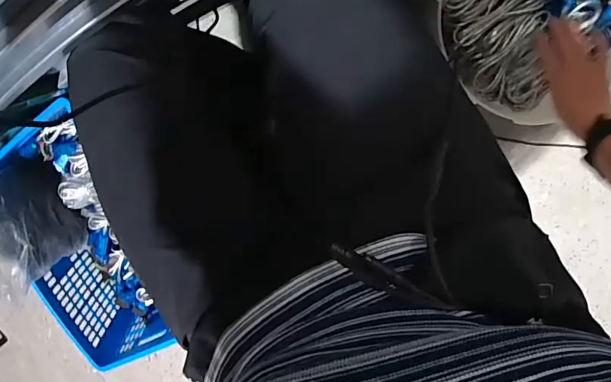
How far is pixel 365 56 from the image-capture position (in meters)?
0.375

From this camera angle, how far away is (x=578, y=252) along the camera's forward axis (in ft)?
3.296

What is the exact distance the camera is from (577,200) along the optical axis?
94.9 cm

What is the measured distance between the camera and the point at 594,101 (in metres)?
0.447

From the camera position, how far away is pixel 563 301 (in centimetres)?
33.5

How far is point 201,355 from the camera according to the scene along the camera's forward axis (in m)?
0.430

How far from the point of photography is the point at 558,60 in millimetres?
464
